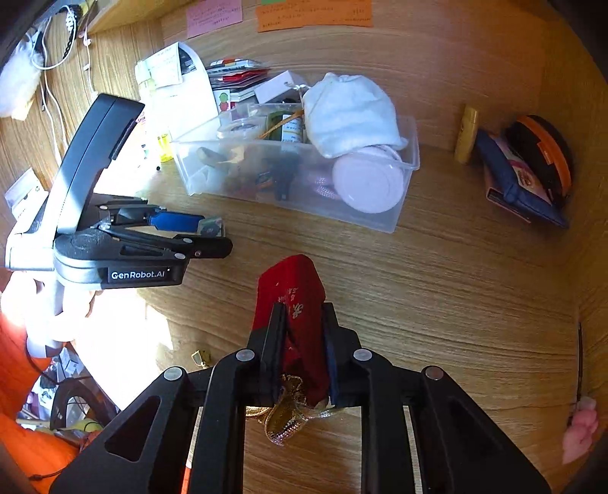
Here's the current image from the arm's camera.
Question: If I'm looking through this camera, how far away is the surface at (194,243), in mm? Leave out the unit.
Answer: 156

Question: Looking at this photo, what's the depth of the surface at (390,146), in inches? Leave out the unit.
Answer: 6.4

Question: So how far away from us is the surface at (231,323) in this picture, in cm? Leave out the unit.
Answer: 15.6

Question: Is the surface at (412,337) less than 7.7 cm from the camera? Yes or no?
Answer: No.

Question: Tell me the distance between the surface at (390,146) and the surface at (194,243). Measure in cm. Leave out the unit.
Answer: 16.5

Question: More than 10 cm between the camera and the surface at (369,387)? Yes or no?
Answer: No.

